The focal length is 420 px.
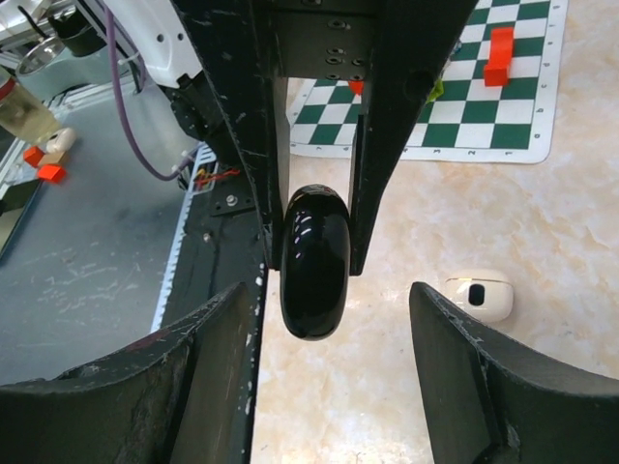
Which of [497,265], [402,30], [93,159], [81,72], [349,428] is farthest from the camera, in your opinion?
[81,72]

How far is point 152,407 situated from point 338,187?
0.421 m

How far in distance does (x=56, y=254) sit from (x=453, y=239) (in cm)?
53.3

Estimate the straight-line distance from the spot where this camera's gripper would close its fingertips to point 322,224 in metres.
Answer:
0.029

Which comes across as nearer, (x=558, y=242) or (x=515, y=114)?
(x=558, y=242)

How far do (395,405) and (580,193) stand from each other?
0.821 feet

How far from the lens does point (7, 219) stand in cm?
69.4

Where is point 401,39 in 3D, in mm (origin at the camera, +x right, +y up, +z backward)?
(23, 48, -102)

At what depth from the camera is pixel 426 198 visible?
0.424 m

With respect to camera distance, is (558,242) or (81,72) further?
(81,72)

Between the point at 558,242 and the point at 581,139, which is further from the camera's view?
the point at 581,139

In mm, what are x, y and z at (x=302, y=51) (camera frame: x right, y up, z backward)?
(-2, 63, -147)

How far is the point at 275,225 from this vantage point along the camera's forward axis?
0.481ft

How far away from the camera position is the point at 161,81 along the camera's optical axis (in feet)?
1.453

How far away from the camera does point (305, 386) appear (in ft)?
1.196

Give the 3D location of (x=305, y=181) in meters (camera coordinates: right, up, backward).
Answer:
(-0.004, 0.061, -0.505)

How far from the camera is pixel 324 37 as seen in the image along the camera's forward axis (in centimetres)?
13.8

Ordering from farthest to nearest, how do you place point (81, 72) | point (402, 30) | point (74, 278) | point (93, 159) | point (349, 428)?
point (81, 72)
point (93, 159)
point (74, 278)
point (349, 428)
point (402, 30)

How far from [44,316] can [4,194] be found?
324mm

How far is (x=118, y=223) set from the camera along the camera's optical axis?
590mm

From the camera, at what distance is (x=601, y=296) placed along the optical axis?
309 millimetres

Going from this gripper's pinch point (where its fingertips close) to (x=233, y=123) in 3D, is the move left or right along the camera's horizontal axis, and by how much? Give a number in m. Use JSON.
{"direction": "left", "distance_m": 0.029}

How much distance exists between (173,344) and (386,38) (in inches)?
3.42

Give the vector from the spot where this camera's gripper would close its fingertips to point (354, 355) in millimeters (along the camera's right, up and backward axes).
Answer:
(32, -86, -213)

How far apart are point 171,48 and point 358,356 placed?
336mm

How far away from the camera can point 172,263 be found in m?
0.505

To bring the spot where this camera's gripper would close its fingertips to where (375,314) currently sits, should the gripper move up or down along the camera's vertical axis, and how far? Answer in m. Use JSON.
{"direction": "down", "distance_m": 0.053}
